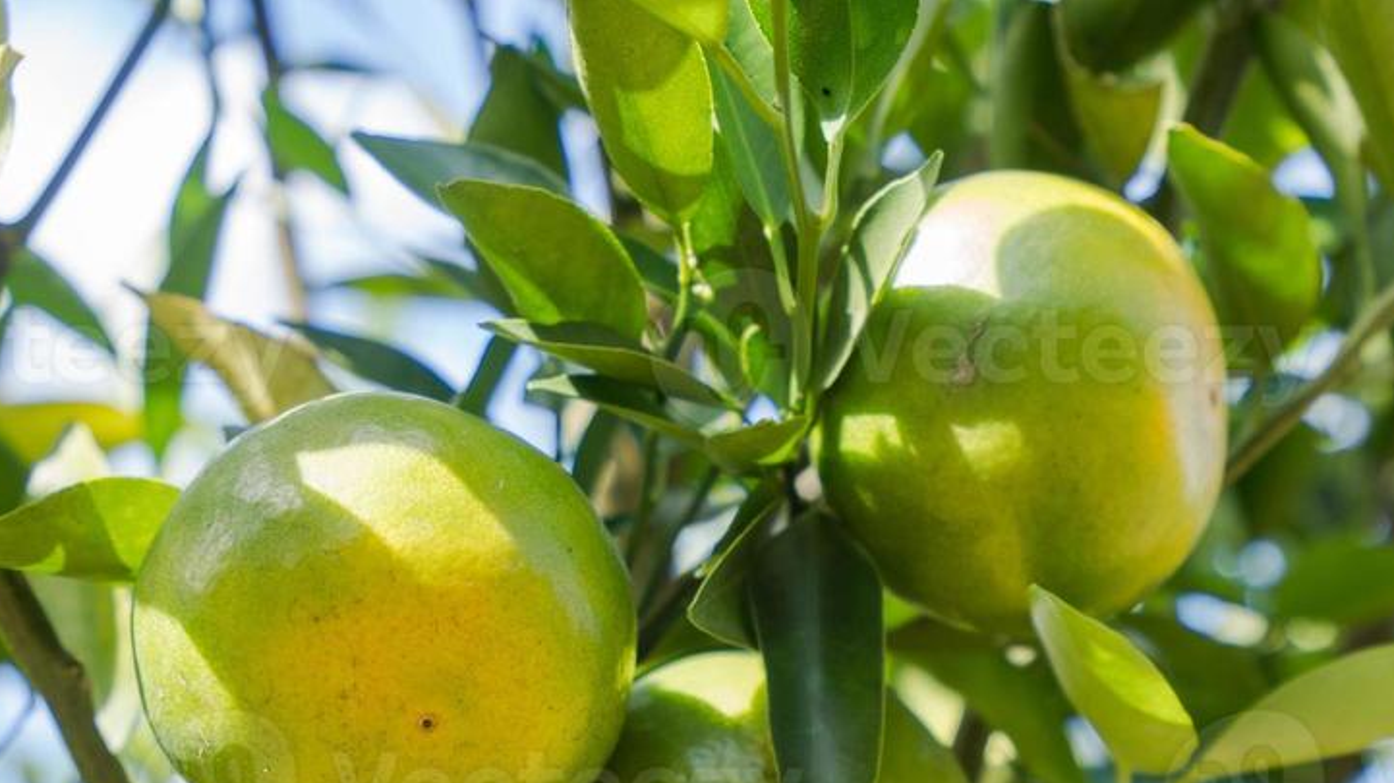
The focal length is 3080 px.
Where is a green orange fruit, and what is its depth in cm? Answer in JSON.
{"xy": [385, 638], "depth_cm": 41.6}
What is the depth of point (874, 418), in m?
0.466
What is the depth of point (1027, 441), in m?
0.461
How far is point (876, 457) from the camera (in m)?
0.465
